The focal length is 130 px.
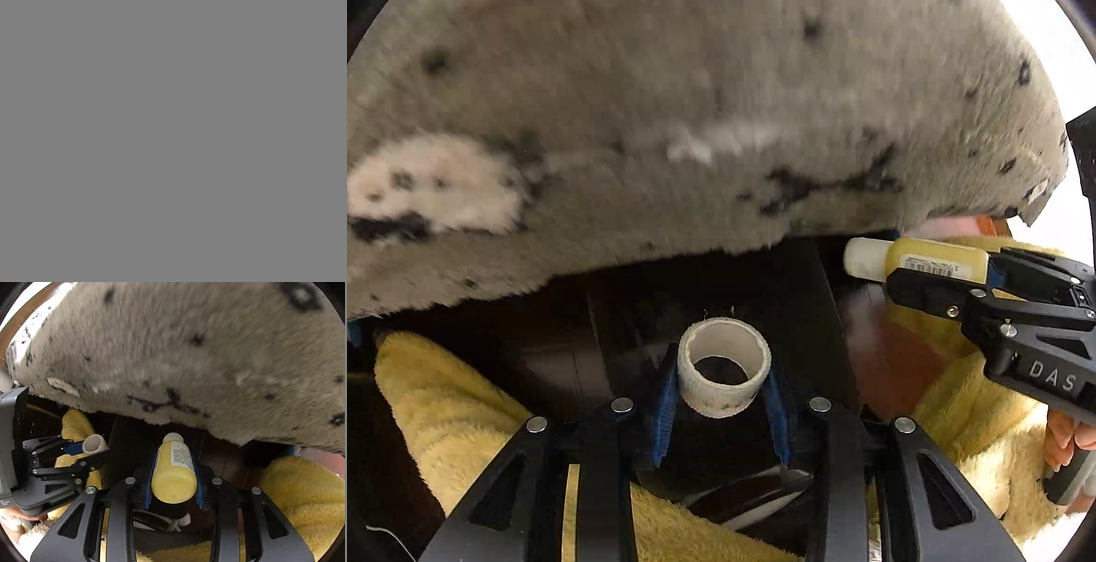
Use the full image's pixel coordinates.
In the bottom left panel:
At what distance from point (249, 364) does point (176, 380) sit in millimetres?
55

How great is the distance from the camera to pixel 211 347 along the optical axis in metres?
0.061

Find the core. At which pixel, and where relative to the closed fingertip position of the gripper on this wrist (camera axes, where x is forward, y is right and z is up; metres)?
[94, 446], offset (0.046, -0.119, 0.001)

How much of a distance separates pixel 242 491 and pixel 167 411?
12.0cm

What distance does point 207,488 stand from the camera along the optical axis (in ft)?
0.242

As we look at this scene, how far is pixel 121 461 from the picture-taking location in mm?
261

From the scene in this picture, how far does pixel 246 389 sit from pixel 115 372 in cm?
10.6

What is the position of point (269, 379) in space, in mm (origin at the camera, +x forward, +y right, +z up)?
(62, 60, 27)

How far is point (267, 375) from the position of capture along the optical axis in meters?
0.061

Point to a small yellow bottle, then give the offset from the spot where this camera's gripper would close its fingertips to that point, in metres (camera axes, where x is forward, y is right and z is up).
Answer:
(174, 476), offset (-0.054, 0.001, 0.005)

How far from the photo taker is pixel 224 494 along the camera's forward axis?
0.063 m

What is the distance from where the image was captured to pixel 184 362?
0.077 m

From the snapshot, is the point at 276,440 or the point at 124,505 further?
the point at 276,440

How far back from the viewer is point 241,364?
0.206 ft

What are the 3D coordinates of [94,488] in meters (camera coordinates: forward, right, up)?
(0.064, -0.048, -0.040)

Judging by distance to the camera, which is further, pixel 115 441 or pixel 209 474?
pixel 115 441

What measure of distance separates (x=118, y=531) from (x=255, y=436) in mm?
148

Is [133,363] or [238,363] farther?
[133,363]

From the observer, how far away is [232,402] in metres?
0.096
